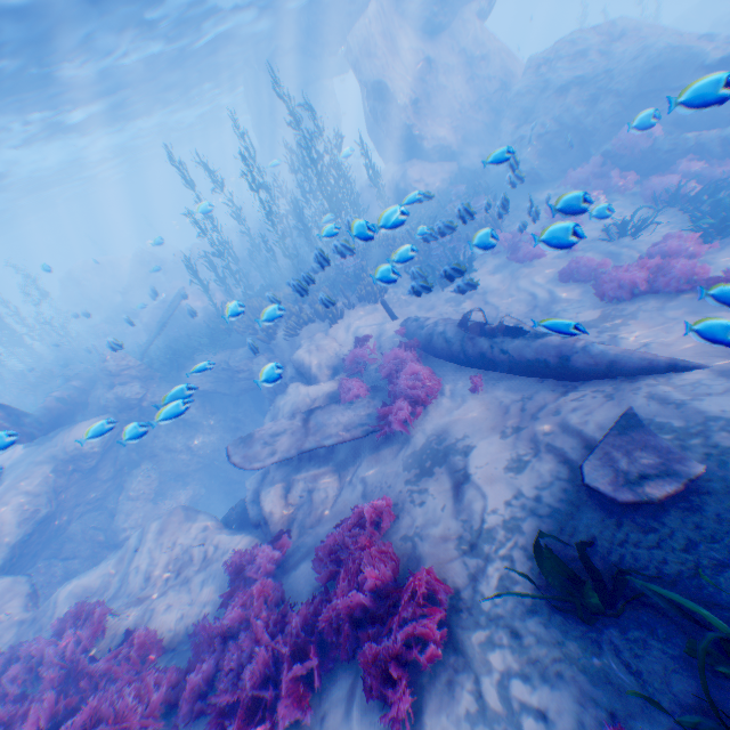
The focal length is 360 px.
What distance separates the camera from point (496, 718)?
3.13 metres

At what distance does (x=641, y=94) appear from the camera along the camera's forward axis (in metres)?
14.4

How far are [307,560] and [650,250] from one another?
11321 millimetres

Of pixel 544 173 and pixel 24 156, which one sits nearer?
pixel 544 173

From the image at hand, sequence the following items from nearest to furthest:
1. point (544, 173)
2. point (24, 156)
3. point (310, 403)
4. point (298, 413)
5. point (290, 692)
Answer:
point (290, 692)
point (298, 413)
point (310, 403)
point (544, 173)
point (24, 156)

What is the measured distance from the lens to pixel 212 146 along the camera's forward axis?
210 feet

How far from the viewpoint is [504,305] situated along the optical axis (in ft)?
37.1

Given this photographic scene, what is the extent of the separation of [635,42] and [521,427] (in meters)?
19.1

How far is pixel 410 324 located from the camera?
1184cm

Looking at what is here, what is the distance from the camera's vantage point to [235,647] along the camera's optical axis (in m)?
4.88

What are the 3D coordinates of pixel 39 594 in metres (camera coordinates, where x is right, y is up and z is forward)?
(-9.08, -6.41, 10.17)

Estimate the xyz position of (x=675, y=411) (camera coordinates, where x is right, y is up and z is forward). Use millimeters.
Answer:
(3872, -575, 4547)

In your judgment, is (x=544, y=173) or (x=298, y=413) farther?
(x=544, y=173)

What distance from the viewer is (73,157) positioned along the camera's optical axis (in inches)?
1231

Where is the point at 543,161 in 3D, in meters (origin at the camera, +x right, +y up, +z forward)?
(8.09, 9.23, 16.55)

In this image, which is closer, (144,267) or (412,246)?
(412,246)

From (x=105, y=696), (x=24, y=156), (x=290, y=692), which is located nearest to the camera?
(x=290, y=692)

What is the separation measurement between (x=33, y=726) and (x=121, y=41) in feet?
76.9

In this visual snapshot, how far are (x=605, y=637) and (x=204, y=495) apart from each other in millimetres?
16529

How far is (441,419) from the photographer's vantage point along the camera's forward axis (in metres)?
7.73

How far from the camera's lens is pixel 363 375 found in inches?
440

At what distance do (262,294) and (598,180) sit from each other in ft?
51.5

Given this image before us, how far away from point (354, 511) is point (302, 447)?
92.3 inches
